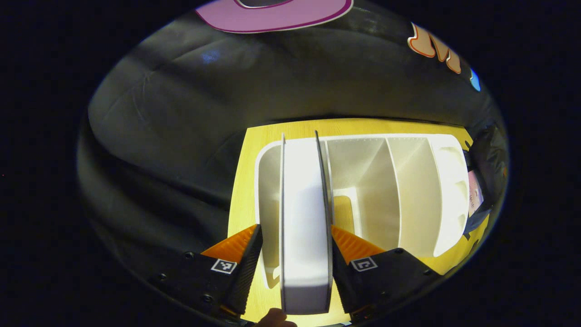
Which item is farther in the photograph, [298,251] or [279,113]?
[279,113]

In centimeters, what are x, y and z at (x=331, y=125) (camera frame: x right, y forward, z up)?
(12.6, 41.0, 13.9)

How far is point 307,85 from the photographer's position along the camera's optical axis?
280 mm

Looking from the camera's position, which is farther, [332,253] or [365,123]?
[365,123]

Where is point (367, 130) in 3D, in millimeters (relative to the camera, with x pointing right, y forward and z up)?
(237, 386, 123)

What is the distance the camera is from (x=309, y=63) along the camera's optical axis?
0.713ft

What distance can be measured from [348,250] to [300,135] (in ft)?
1.212

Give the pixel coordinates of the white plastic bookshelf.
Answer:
[447,195]

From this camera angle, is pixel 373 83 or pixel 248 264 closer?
pixel 248 264

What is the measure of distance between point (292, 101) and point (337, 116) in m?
0.157

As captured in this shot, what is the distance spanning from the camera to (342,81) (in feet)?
0.839

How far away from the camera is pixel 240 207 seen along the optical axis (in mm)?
315

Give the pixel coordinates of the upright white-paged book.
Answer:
(305, 218)

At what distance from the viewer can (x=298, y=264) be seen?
8.4 centimetres

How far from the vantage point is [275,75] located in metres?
0.254

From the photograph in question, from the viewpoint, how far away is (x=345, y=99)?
320mm

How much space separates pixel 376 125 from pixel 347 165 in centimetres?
29.0

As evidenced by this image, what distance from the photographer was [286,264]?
0.085 meters

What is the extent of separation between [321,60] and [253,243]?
0.334 meters
